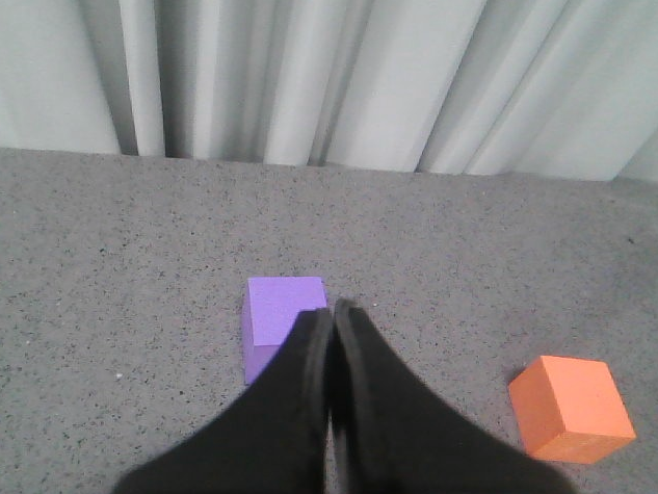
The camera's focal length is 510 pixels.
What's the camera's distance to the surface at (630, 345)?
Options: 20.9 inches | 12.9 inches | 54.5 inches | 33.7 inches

20.9 inches

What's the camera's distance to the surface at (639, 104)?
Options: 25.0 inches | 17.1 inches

25.0 inches

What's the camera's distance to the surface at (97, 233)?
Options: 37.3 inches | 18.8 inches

18.8 inches

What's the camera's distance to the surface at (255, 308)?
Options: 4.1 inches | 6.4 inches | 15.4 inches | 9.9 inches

15.4 inches

